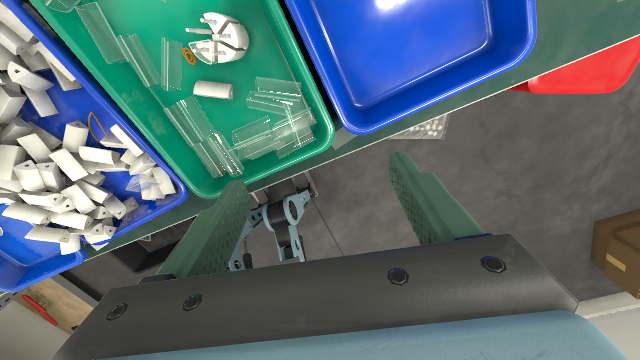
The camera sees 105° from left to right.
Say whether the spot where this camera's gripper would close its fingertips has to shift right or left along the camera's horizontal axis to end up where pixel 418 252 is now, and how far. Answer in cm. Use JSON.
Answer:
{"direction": "right", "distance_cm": 2.6}

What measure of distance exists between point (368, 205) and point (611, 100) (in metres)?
1.114

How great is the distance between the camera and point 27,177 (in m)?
0.307

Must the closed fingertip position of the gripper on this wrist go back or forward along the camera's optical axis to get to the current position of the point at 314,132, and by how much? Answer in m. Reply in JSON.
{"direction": "forward", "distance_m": 0.176}

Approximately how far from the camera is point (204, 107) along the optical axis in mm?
321

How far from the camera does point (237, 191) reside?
0.463 feet

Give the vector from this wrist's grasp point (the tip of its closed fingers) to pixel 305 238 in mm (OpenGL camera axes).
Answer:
(-81, -336, -1272)

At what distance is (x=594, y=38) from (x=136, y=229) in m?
0.693

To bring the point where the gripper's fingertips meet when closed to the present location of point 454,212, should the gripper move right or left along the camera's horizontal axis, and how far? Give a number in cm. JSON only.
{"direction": "right", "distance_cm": 5.0}

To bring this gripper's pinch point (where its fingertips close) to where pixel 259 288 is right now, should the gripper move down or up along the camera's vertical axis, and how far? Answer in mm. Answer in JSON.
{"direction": "down", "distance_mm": 27}

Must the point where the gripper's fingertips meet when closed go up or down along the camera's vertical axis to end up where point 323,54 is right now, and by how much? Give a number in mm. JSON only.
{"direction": "up", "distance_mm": 137}

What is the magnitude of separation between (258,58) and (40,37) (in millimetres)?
213

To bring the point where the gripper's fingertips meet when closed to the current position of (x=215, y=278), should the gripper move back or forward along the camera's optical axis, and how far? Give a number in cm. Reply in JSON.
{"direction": "back", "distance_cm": 8.6}

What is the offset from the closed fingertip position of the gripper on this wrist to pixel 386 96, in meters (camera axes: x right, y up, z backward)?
(0.086, 0.106, -0.161)

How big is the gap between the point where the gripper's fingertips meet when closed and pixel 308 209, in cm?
118.4

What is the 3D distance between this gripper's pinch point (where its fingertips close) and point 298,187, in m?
1.053

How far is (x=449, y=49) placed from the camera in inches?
11.35

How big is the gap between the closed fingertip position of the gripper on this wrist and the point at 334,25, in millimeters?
214

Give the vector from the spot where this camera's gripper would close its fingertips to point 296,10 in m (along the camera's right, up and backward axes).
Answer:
(-0.021, 0.163, -0.085)

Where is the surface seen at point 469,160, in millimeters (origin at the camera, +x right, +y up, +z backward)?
(714, 93, -1183)
